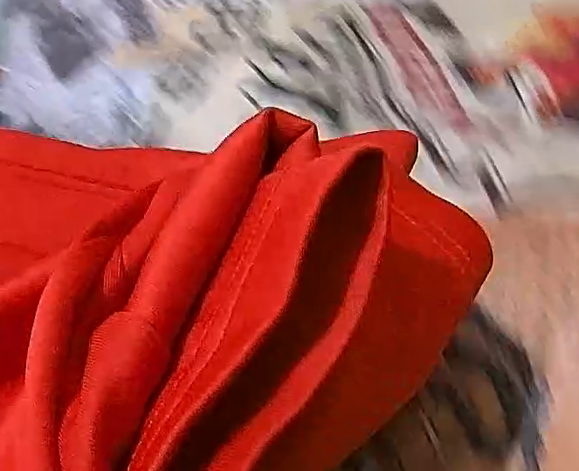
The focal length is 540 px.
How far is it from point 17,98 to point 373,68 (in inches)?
16.06

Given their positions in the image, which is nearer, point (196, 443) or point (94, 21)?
point (196, 443)

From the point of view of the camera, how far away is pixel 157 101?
0.423 metres

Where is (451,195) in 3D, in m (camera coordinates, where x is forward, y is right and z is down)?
(0.274, 0.086, -0.023)

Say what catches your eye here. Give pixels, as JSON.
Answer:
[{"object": "garment", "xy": [202, 306]}]

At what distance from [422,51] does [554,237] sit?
0.241 m

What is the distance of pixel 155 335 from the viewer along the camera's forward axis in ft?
0.317

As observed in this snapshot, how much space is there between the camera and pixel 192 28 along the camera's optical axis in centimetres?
52.9

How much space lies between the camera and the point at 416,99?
0.372m

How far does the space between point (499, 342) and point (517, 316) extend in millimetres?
14

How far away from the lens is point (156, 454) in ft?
0.248

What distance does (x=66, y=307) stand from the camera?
101mm

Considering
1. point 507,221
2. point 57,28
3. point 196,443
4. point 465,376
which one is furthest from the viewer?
point 57,28

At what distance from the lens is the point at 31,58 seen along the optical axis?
567mm

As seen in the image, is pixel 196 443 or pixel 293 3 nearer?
pixel 196 443

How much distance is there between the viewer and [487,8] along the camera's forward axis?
1.494 ft

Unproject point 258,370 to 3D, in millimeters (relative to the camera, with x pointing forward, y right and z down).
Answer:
(87, -5, 22)

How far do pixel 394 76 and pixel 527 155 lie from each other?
0.144 metres
